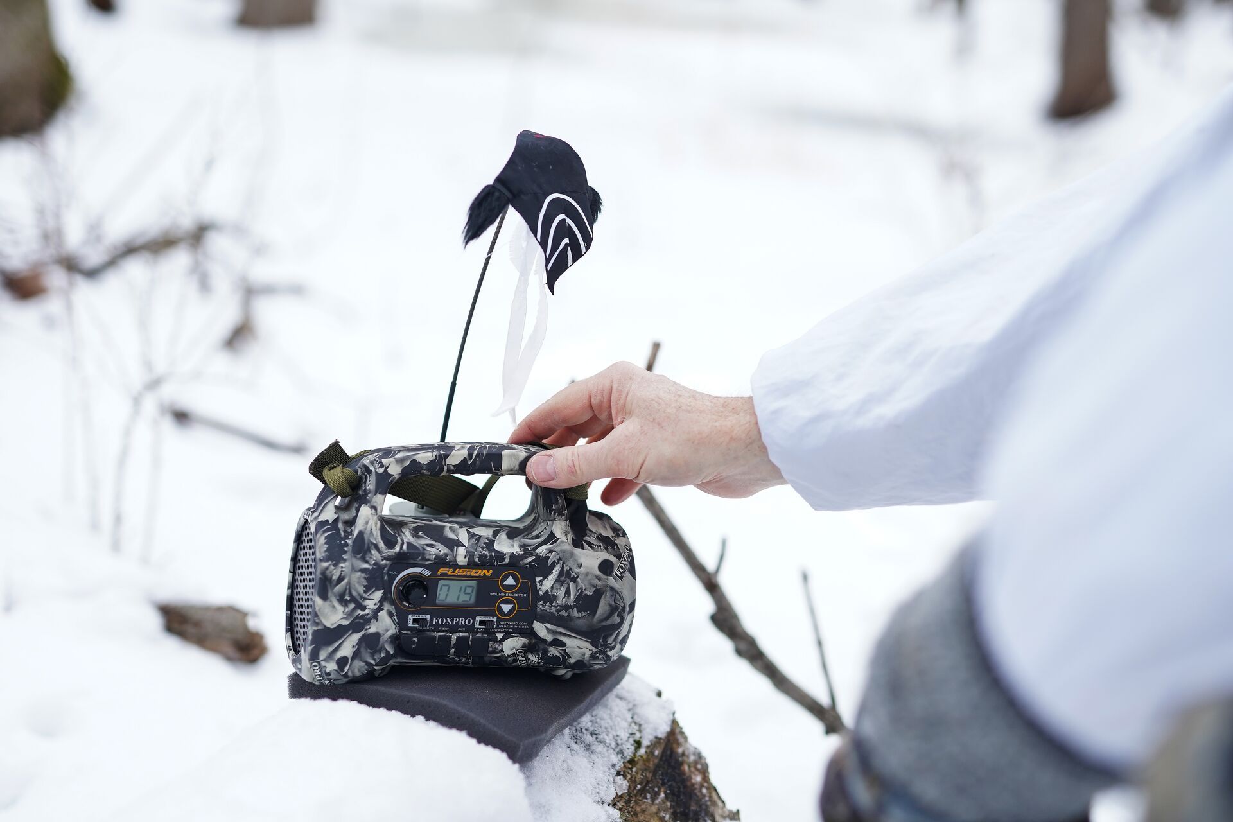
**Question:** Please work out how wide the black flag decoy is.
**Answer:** 9.1 centimetres

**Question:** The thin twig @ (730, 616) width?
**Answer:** 1.5 centimetres

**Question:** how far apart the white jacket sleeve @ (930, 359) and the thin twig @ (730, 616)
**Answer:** 29.7 centimetres

